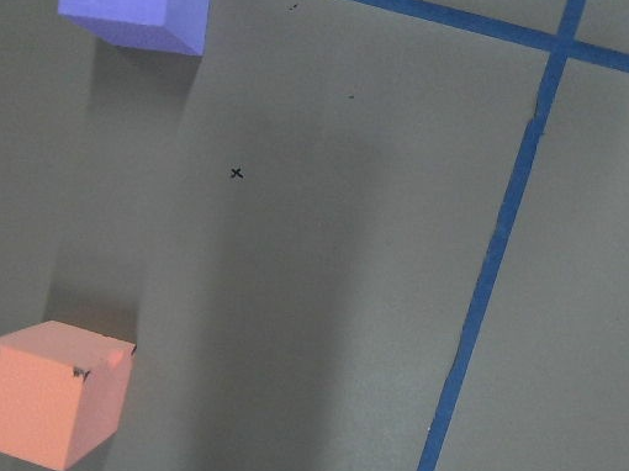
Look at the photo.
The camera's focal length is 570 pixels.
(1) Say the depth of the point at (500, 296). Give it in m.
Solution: About 0.342m
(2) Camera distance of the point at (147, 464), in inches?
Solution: About 14.8in
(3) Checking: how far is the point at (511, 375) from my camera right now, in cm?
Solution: About 34.4cm
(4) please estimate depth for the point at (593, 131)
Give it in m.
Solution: About 0.330m
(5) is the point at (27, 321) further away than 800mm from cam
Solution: No
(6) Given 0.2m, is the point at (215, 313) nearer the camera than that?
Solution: No
